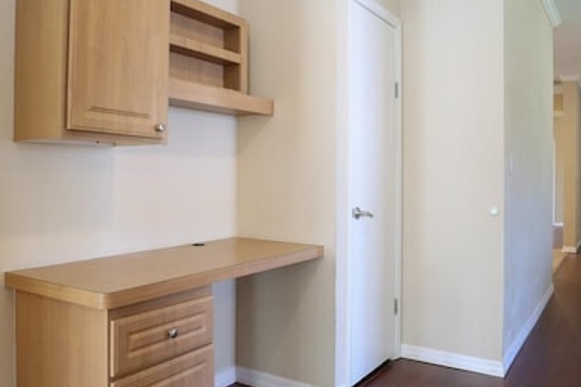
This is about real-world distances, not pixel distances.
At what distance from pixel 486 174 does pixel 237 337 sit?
173 cm

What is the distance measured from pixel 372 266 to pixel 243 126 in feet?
3.56

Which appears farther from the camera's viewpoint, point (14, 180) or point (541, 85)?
point (541, 85)

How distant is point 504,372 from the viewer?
3089 mm

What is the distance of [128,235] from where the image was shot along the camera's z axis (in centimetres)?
233

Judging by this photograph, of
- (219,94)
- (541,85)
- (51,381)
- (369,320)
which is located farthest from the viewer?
(541,85)

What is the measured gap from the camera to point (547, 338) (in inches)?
150

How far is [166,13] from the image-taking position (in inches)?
79.5

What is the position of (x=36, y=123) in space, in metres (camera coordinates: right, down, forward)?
(-0.88, -0.24, 1.79)

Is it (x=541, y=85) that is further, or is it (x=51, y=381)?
(x=541, y=85)

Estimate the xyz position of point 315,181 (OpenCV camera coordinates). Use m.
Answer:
(0.13, -0.06, 2.68)

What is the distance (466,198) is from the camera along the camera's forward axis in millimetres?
3191

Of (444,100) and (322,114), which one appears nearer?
(322,114)

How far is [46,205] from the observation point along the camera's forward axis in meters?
1.99

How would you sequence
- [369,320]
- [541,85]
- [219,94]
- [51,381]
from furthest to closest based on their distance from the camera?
[541,85] → [369,320] → [219,94] → [51,381]

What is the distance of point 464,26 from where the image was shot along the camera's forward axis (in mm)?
3177

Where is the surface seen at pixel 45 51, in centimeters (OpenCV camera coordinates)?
(-83, -48, 176)

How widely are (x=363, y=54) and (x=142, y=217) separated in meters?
1.48

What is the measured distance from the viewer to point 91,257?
2.16 m

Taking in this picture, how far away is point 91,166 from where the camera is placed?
7.07 feet

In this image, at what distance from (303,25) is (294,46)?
0.12 m

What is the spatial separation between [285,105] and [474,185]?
49.4 inches

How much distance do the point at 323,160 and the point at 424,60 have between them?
1.16 meters
